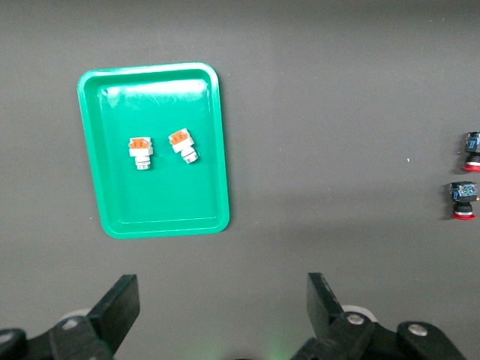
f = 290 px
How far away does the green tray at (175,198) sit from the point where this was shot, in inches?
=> Depth: 23.9 in.
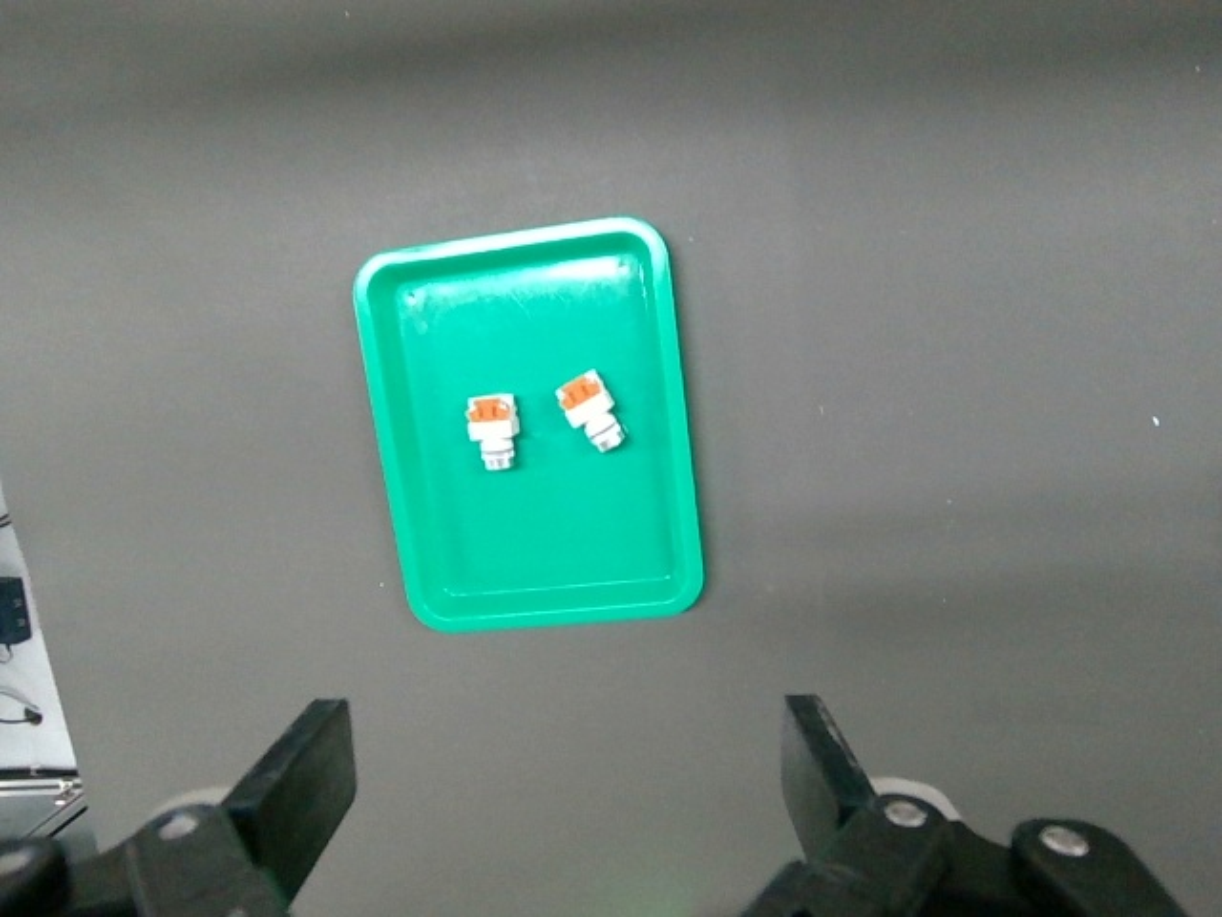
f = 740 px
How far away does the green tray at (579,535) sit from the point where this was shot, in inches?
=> Depth: 25.9 in.
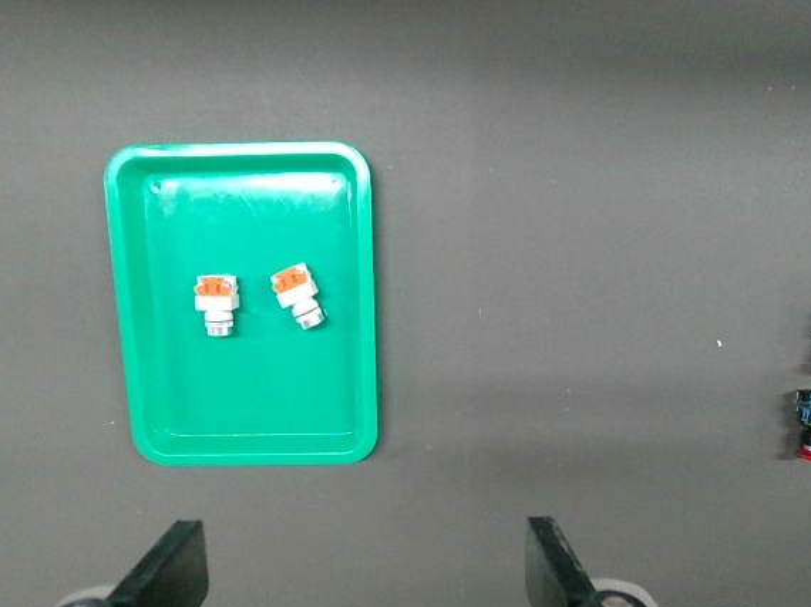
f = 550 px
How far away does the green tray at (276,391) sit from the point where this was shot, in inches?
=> Depth: 23.9 in.
